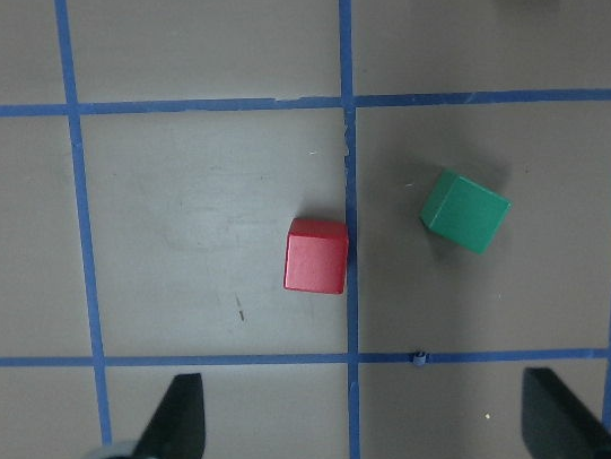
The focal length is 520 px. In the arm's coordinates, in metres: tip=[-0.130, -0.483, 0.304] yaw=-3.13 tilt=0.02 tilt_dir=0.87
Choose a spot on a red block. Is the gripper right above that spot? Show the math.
Red block: pixel (316, 254)
Spot straight below the gripper: (340, 213)
Offset right in the picture: about -0.020 m
Offset up in the picture: about -0.025 m
Picture right, in the arm's axes = (cos(yaw), sin(yaw)) = (cos(-3.13), sin(-3.13)) = (-1.000, -0.012)
Picture up, in the arm's axes = (-sin(yaw), cos(yaw)) = (0.012, -1.000)
Move = offset right * picture right + offset up * picture up = -0.020 * (-1.000, -0.012) + (-0.025) * (0.012, -1.000) = (0.020, 0.025) m
Goal = tip + move = (-0.130, -0.483) + (0.020, 0.025) = (-0.110, -0.458) m
Length of the move = sqrt(0.020^2 + 0.025^2) = 0.032 m
Lined up (within 0.02 m)? 0.032 >= 0.02, so no
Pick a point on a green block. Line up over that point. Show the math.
Green block: pixel (467, 214)
Spot straight below the gripper: (340, 213)
Offset right in the picture: about 0.098 m
Offset up in the picture: about 0.006 m
Picture right, in the arm's axes = (cos(yaw), sin(yaw)) = (cos(-3.13), sin(-3.13)) = (-1.000, -0.012)
Picture up, in the arm's axes = (-sin(yaw), cos(yaw)) = (0.012, -1.000)
Move = offset right * picture right + offset up * picture up = 0.098 * (-1.000, -0.012) + 0.006 * (0.012, -1.000) = (-0.098, -0.007) m
Goal = tip + move = (-0.130, -0.483) + (-0.098, -0.007) = (-0.228, -0.490) m
Length of the move = sqrt((-0.098)^2 + (-0.007)^2) = 0.098 m
Lined up before the move (within 0.02 m)? 0.098 >= 0.02, so no
